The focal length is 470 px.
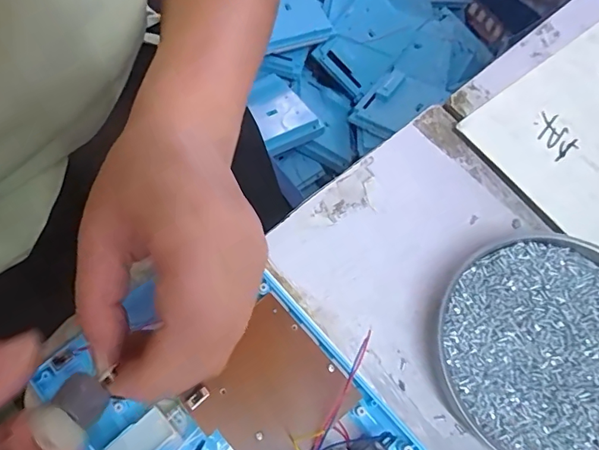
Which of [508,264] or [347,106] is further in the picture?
[347,106]

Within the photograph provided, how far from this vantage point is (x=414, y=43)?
945mm

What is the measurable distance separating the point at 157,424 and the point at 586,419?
23.6 centimetres

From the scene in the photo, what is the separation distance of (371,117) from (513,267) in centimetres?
59.6

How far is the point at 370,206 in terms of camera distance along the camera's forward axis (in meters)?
0.327

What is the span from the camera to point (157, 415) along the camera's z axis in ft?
0.749

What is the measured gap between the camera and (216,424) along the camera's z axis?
23.3cm

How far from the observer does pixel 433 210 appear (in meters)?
0.334

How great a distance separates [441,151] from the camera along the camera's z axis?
13.81 inches

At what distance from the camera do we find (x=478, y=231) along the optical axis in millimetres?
332

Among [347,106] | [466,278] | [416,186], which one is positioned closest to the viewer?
[466,278]

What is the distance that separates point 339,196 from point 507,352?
0.138 metres

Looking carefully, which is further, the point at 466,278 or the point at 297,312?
the point at 466,278

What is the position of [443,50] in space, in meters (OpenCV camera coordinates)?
(0.272, -0.336, 0.967)

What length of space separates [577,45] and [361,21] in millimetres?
548

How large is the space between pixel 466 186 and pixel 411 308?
0.098 m

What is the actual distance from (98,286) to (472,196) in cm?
26.1

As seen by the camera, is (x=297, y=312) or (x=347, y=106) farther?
(x=347, y=106)

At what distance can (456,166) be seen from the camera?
348mm

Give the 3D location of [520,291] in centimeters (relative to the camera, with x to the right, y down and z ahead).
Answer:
(13.1, 4.1, 30.2)

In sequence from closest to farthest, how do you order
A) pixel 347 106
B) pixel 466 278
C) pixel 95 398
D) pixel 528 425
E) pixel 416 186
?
1. pixel 95 398
2. pixel 528 425
3. pixel 466 278
4. pixel 416 186
5. pixel 347 106

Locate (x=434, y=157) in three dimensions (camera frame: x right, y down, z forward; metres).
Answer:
(0.093, -0.047, 0.349)

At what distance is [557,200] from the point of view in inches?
13.14
